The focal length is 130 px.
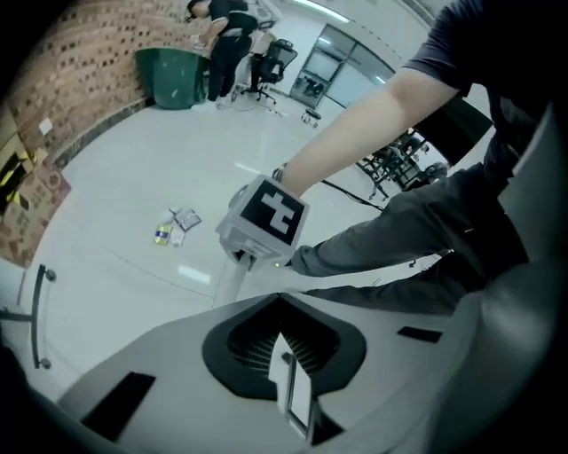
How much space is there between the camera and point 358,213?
1227 millimetres

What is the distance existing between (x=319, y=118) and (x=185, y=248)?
2802 millimetres

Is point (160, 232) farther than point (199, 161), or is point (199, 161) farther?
point (199, 161)

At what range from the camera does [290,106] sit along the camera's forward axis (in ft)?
8.126

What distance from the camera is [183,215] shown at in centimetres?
56.2

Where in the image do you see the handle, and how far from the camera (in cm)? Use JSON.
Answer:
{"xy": [230, 282], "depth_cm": 52.7}

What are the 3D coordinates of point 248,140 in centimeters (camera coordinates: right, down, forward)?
(-29.4, -75.3, 109.4)

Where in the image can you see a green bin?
(173, 74)

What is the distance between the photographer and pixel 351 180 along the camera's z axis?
1534 mm

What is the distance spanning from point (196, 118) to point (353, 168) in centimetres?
213.0

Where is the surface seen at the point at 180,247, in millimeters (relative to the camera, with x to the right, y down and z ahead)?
(-436, 111, 502)

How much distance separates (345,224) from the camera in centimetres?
103.7

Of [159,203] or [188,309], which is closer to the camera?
[188,309]

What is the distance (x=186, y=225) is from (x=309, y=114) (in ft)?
8.771

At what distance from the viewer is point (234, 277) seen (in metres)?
0.545

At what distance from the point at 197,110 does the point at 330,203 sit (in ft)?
5.675

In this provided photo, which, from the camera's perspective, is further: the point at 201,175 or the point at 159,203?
the point at 201,175

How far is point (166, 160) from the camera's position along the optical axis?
2.182ft

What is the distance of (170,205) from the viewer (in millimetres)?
565
